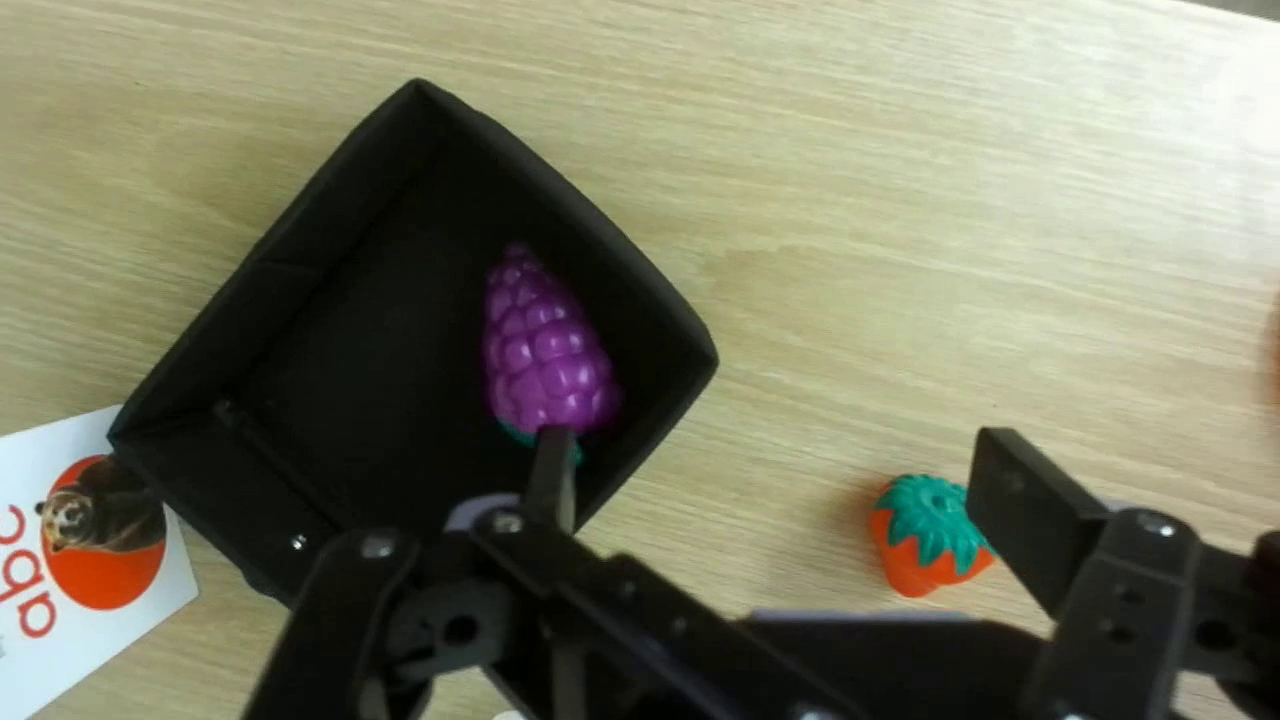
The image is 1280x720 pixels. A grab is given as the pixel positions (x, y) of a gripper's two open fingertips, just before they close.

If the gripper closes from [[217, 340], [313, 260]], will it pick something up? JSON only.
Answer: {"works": false, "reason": "too_narrow"}

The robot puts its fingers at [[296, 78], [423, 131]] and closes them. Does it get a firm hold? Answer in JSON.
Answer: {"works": false, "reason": "finger_hits_object"}

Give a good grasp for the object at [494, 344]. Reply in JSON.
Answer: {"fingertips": [[331, 132], [380, 259]]}

